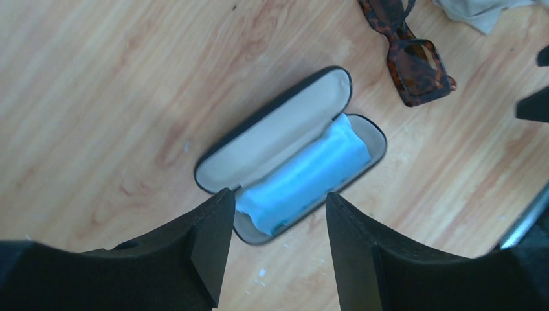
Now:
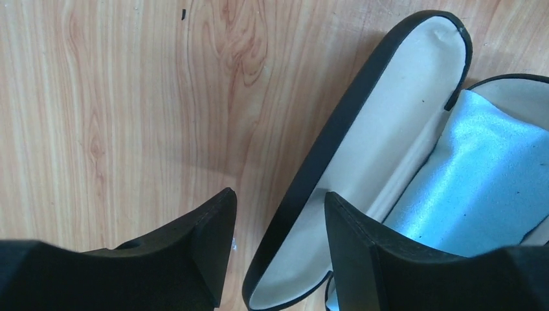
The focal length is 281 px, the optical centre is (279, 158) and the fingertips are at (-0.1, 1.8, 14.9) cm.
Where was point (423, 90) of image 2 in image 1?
[326, 106]
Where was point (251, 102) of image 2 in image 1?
[244, 69]
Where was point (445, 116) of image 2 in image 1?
[330, 123]
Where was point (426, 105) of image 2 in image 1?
[324, 114]
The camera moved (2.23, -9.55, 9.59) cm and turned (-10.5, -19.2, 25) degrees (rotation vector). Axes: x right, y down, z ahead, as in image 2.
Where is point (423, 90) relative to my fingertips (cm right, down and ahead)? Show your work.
Match in image 1: (326, 106)
Lens distortion: small
Without the rotation = (326, 106) rotated by (10.5, 19.2, -25) degrees = (391, 2)
Disparity in y = 2 - 90 = -88 px
Pixels from centre = 2 - 158 = -156 px
Depth = (focal length * move down - pixels from centre * move ahead) / disparity = (281 * (-9.55) - (-156) * 9.59) / (-88) = (-2683.55 - (-1496.04)) / (-88) = -1187.51 / (-88) = 13.5 cm
Right of the camera = (x - centre x) * depth / focal length = (423 - 279) * 13.5 / 281 = 6.9 cm
Down from the camera = (y - centre y) * depth / focal length = (90 - 158) * 13.5 / 281 = -3.3 cm
From the fingertips = (right, down, depth) - fingertips = (6.9, -3.3, 13.5) - (-0.1, 1.8, 14.9) = (7.0, -5.1, -1.4) cm
If I closed now, would that point be between the fingertips? no
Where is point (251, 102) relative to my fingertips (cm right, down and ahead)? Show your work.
Match in image 1: (244, 69)
Lens distortion: small
Without the rotation = (244, 69) rotated by (10.5, 19.2, -25) degrees = (288, 15)
Disparity in y = 15 - 102 = -87 px
Pixels from centre = 15 - 158 = -143 px
Depth = (focal length * move down - pixels from centre * move ahead) / disparity = (281 * (-9.55) - (-143) * 9.59) / (-87) = (-2683.55 - (-1371.37)) / (-87) = -1312.18 / (-87) = 15.1 cm
Right of the camera = (x - centre x) * depth / focal length = (251 - 279) * 15.1 / 281 = -1.5 cm
Down from the camera = (y - centre y) * depth / focal length = (102 - 158) * 15.1 / 281 = -3.0 cm
From the fingertips = (right, down, depth) - fingertips = (-1.5, -3.0, 15.1) - (-0.1, 1.8, 14.9) = (-1.4, -4.8, 0.2) cm
If I closed now, would that point be between the fingertips? no
